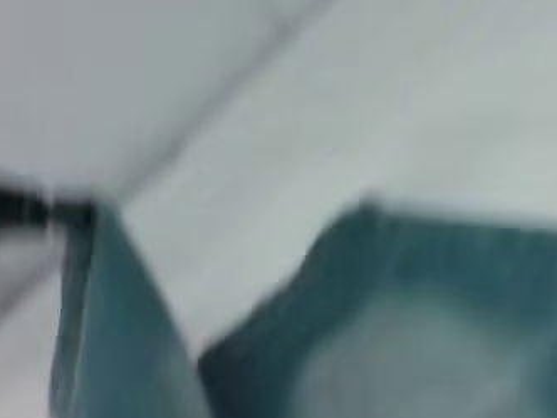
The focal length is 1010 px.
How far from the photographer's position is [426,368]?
0.462m

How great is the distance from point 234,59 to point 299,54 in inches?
3.12

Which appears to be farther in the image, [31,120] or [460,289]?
[31,120]

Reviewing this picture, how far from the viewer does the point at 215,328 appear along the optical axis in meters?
0.649

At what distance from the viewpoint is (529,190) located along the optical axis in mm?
534

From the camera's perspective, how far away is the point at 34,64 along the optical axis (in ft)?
3.095

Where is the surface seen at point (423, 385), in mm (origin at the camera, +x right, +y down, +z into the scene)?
(64, 78, 453)

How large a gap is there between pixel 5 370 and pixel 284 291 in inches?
12.40

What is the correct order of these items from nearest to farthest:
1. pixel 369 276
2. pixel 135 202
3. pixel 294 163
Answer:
pixel 369 276
pixel 294 163
pixel 135 202

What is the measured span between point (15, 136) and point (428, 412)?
23.96 inches

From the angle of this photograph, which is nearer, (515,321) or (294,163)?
(515,321)

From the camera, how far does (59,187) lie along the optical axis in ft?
3.174

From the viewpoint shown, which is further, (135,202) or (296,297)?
(135,202)

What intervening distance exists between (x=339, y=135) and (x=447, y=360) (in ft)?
1.113

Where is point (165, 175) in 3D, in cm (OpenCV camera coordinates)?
(-11.0, -3.3, 98.9)

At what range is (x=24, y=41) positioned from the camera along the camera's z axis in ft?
3.068

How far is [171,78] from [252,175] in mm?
234

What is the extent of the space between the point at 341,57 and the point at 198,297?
1.031 ft

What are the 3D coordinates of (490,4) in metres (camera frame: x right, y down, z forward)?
(0.167, -0.161, 0.788)

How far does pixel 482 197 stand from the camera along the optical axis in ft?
1.838

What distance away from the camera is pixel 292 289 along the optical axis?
60.9 centimetres

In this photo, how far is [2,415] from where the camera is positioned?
0.752 m

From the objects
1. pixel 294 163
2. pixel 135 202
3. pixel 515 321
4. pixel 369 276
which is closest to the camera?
pixel 515 321
